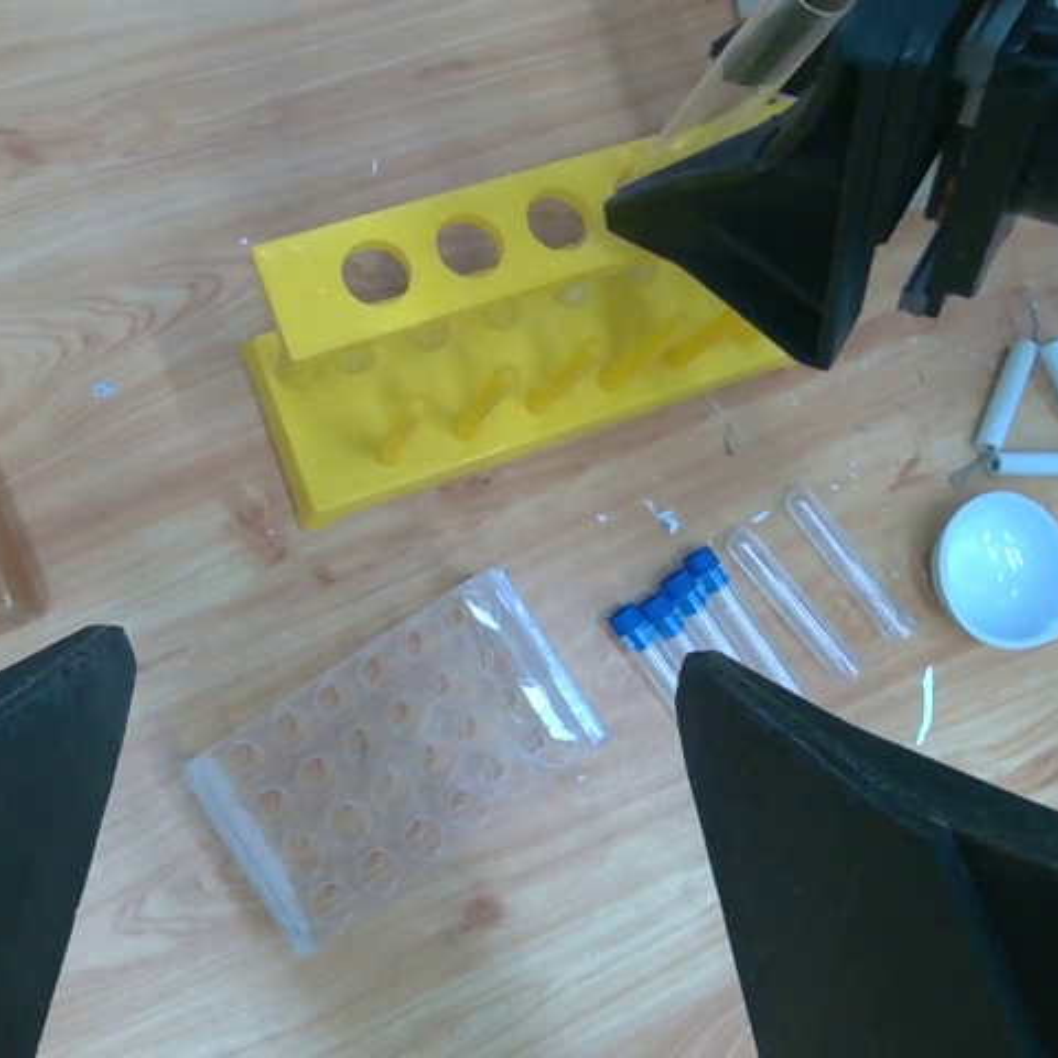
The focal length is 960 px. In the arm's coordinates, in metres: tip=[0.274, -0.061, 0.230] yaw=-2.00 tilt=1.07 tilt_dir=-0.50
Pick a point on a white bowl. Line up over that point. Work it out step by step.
White bowl: at (1001, 560)
Where the gripper would land: (328, 696)
Gap right in the image: about 0.283 m
Gap up in the image: about 0.061 m
Image right, in the arm's axes = (cos(yaw), sin(yaw)) = (cos(-2.00), sin(-2.00)) = (-0.416, -0.909)
Image up, in the arm's axes = (-sin(yaw), cos(yaw)) = (0.909, -0.416)
Move = gap right * image right + gap up * image up = 0.283 * (-0.416, -0.909) + 0.061 * (0.909, -0.416) = (-0.062, -0.283) m
New position = tip + move = (0.274, -0.061) + (-0.062, -0.283) = (0.212, -0.344) m
Distance to move = sqrt((-0.062)^2 + (-0.283)^2) = 0.290 m
Lined up to begin with (within 0.02 m)? 0.290 >= 0.02, so no
